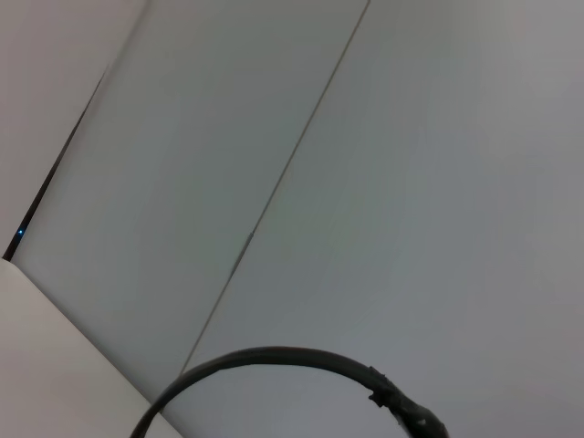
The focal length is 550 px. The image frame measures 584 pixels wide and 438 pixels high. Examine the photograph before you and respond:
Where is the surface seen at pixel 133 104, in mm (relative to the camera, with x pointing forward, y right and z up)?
(777, -230, 162)

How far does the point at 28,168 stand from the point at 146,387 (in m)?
0.39

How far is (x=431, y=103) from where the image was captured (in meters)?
0.51

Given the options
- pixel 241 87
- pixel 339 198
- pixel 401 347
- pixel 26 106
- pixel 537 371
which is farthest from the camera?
pixel 26 106

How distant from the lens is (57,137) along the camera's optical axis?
2.690 ft

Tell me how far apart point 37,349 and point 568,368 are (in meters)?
0.50

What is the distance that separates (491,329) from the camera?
1.383 feet

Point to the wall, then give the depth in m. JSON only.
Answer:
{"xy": [365, 164], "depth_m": 0.529}

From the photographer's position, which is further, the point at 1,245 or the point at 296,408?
the point at 1,245

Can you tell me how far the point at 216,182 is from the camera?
2.109 feet

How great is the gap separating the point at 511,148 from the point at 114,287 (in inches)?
19.46

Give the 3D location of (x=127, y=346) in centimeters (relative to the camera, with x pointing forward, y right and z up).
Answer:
(65.6, -20.1, -14.9)

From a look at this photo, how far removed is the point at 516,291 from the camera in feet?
1.37

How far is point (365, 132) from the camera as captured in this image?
53.9cm

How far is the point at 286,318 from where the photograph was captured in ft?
1.76

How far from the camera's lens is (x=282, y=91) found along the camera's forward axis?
0.62m

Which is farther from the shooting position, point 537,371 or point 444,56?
point 444,56

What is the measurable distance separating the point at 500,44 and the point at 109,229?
0.52 meters
